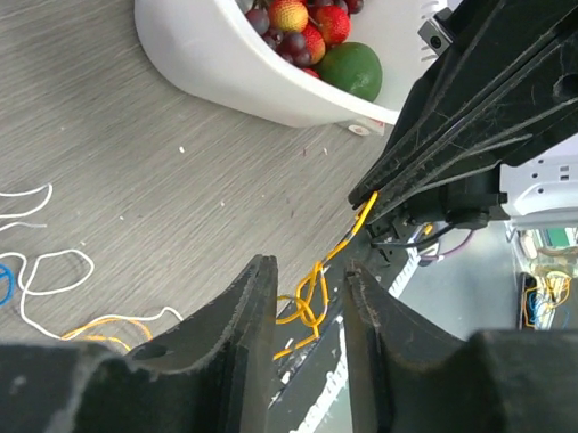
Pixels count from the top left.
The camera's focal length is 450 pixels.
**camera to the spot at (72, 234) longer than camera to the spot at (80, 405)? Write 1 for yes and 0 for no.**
1

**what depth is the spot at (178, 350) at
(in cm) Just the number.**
7.3

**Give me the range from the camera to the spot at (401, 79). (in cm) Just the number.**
43.9

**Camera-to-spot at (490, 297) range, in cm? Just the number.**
79.2

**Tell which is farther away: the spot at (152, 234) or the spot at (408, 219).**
spot at (408, 219)

